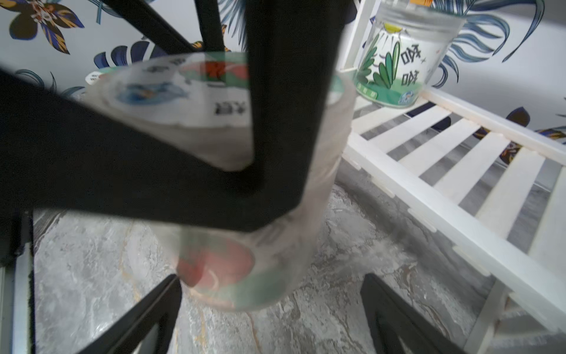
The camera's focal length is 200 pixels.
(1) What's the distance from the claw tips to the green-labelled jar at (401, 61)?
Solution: Close to 24.0 centimeters.
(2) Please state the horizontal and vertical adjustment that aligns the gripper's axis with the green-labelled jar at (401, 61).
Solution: It's 13.3 centimeters to the right and 9.3 centimeters up in the gripper's frame.
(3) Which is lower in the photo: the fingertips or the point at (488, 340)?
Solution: The point at (488, 340) is lower in the photo.
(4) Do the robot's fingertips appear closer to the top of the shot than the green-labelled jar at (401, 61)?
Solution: No.
